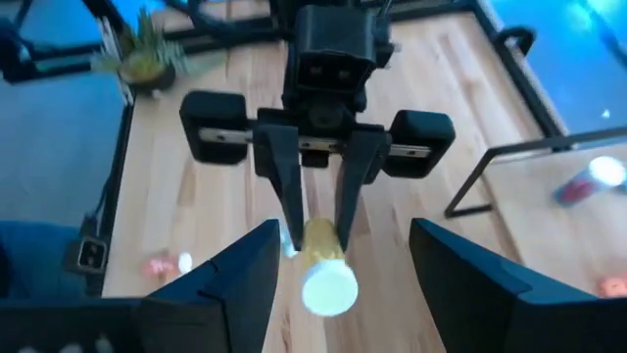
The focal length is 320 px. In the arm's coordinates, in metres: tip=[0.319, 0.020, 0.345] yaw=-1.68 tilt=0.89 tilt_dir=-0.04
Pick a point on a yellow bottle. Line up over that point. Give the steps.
Yellow bottle: at (329, 280)
Where the gripper would land: (351, 326)
Offset right in the image ≈ -0.009 m
Offset up in the image ≈ -0.010 m, ignoring height (the point only appears above the landing spot because of the viewpoint)
Image right, in the arm's axes = (cos(yaw), sin(yaw)) = (cos(-1.68), sin(-1.68)) = (-0.109, -0.994)
Image up, in the arm's axes = (-sin(yaw), cos(yaw)) = (0.994, -0.109)
Move = offset right * image right + offset up * image up = -0.009 * (-0.109, -0.994) + (-0.010) * (0.994, -0.109) = (-0.009, 0.010) m
Target = tip + move = (0.319, 0.020) + (-0.009, 0.010) = (0.310, 0.030) m
Length of the move = sqrt((-0.009)^2 + 0.010^2) = 0.013 m
Already lined up (within 0.02 m)? 0.013 < 0.02, so yes
